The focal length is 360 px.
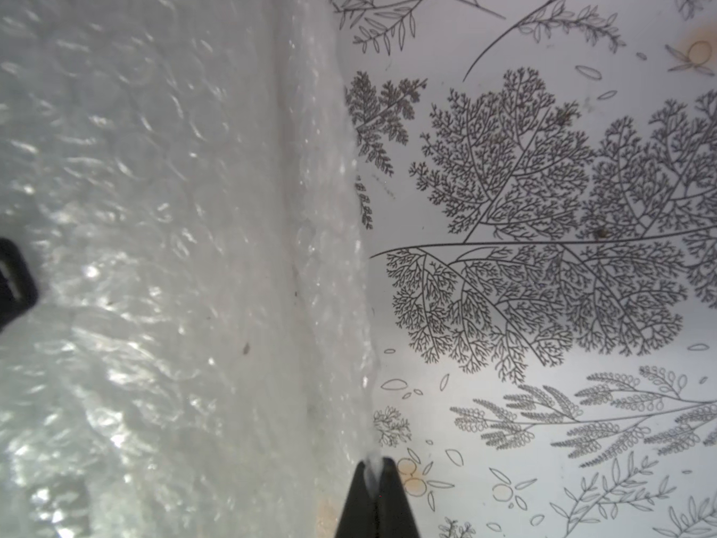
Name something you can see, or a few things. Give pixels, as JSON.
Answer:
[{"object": "bubble wrap", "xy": [160, 231]}]

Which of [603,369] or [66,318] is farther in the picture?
[603,369]

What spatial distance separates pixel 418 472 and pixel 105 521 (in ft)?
0.376

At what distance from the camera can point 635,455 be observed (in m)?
0.135

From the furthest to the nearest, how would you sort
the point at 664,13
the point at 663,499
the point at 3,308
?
the point at 663,499 > the point at 664,13 > the point at 3,308

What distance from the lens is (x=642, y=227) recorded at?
124mm

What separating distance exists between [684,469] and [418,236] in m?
0.133

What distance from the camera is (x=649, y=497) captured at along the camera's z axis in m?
0.136

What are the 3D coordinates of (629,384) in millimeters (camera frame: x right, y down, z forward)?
(104, 41, 132)

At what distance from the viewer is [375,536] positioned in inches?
2.67

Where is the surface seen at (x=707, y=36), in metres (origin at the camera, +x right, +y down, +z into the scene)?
(0.114, -0.071, 0.113)

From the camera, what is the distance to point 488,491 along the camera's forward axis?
15.0 cm

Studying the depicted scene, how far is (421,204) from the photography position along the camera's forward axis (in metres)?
0.139

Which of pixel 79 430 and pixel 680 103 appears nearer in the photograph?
pixel 79 430

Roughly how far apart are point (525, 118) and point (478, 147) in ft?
0.060

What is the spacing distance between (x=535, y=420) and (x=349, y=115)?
135 millimetres

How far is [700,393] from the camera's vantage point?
12.7cm

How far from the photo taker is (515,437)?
144 millimetres
